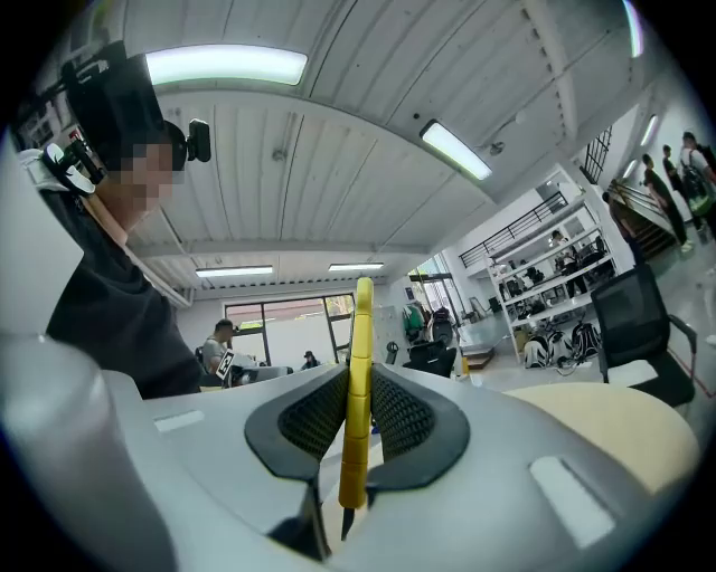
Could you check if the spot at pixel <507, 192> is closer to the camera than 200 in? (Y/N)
Y

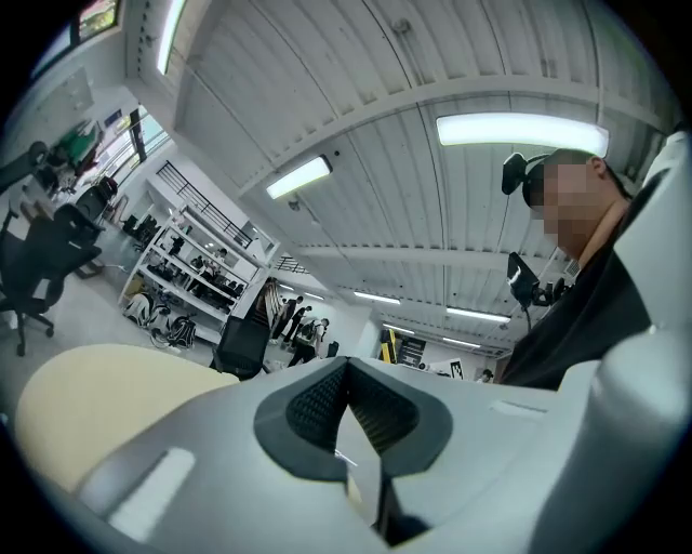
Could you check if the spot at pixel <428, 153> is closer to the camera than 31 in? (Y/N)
N

